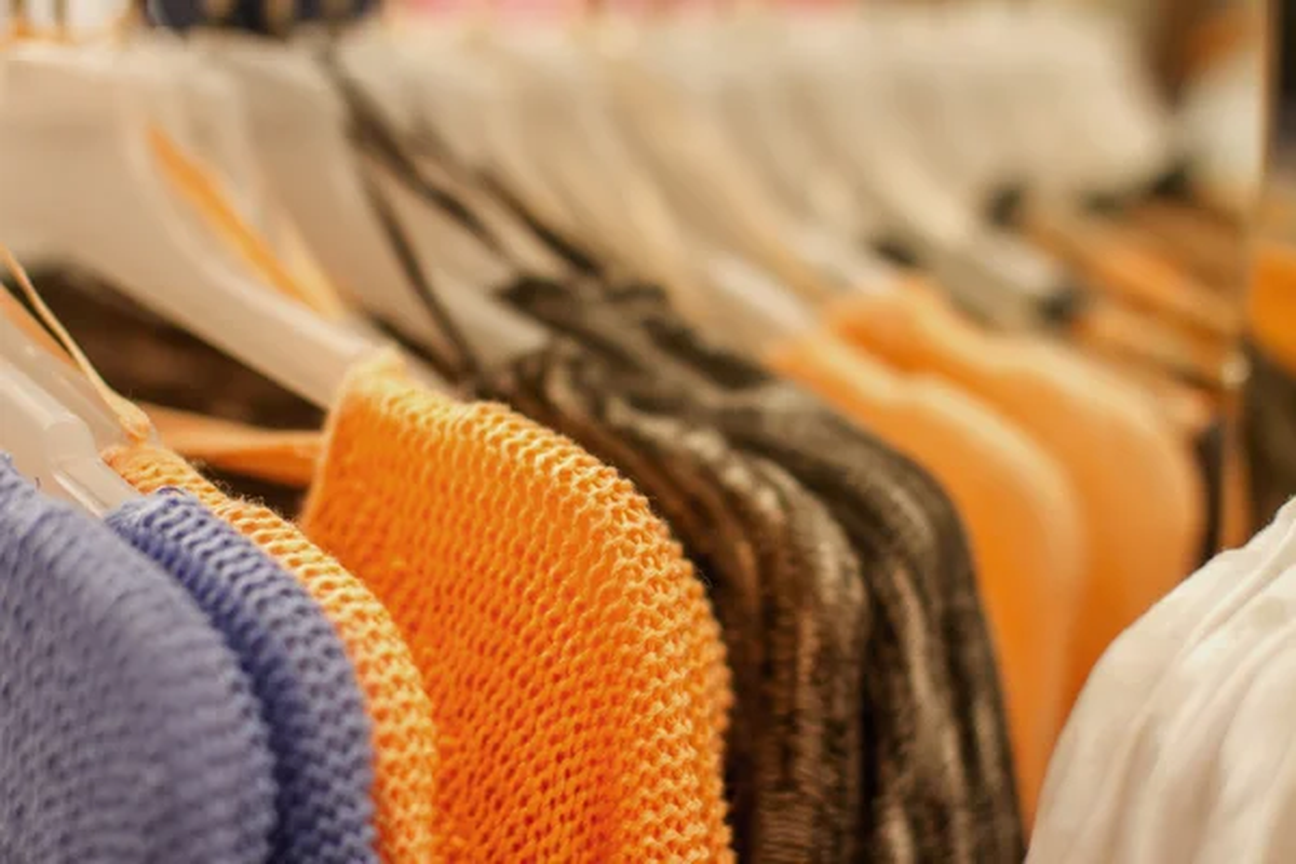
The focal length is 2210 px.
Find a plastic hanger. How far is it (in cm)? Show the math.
Pixel: (348, 199)
Opposite edges: (214, 35), (491, 355)
Apparent size = √((491 − 214)² + (355 − 35)²) = 423 px
True size ≈ 20.0 cm
Depth = focal length × true size ÷ apparent size = 2210 × 20.0 ÷ 423 = 104.5 cm
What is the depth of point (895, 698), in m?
0.860
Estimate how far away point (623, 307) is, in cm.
99.4
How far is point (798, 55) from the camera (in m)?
1.413
